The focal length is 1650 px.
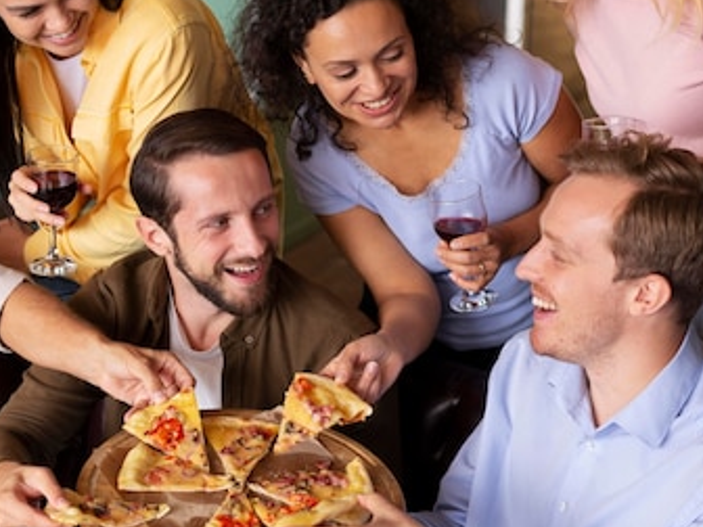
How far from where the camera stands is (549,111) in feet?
9.20

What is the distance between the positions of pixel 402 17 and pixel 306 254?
2818mm

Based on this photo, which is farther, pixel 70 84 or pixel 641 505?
pixel 70 84

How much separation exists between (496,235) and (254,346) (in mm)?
443

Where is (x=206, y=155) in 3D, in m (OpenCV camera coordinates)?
(-0.22, -0.17, 2.53)

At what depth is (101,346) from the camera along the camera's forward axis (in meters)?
2.54

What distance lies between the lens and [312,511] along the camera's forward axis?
222 cm

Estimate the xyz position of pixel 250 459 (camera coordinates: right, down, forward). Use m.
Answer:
(-0.15, 0.28, 2.38)

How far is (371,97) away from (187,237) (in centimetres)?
38

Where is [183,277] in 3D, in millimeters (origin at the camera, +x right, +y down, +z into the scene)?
(-271, 22, 2642)

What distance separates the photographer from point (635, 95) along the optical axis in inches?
110

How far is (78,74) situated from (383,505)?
3.99 ft

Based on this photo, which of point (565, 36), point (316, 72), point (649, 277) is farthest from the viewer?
point (565, 36)

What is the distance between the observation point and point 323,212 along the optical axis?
2860 millimetres

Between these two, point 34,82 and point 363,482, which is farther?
point 34,82

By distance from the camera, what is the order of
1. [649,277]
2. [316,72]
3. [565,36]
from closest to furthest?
[649,277]
[316,72]
[565,36]

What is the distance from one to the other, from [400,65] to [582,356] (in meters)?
0.67

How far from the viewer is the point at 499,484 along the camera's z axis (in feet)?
7.71

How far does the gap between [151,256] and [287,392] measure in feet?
1.48

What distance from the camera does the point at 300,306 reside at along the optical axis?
2.64 m

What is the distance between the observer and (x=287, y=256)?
5.43 meters

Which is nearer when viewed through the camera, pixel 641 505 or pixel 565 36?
pixel 641 505

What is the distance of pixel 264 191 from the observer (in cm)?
254
